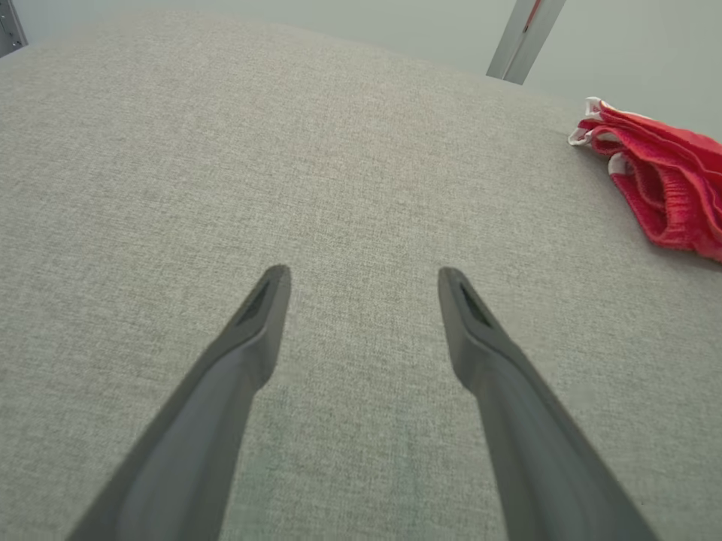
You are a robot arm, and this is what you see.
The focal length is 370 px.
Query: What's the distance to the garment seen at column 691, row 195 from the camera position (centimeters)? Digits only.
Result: 21.2
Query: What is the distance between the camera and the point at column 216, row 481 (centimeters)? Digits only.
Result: 6.4
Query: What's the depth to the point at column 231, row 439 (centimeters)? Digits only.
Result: 7.0
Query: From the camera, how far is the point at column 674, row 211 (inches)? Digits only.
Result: 8.5
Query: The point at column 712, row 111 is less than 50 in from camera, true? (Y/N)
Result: Y
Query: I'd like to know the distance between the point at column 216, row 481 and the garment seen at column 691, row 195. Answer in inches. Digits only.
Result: 10.9
